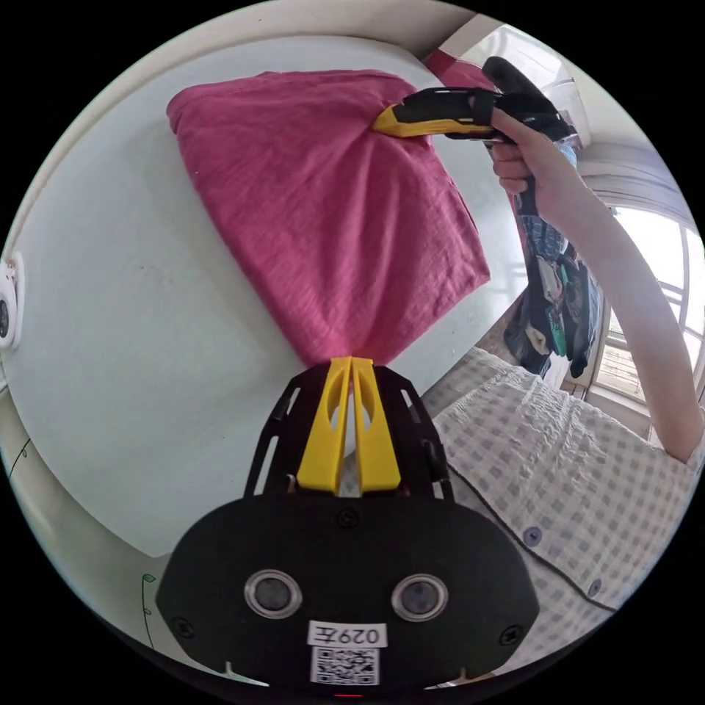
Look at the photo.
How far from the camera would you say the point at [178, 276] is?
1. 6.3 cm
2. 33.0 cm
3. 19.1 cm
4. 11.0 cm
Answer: 4
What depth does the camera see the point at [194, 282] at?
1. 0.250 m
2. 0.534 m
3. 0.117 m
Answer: 3
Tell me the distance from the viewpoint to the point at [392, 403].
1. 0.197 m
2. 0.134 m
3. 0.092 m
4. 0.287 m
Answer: 3
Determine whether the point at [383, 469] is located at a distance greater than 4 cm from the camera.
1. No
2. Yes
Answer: 2
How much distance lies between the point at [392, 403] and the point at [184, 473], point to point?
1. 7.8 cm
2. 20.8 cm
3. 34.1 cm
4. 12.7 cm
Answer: 2
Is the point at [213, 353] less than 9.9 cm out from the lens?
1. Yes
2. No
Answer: 2
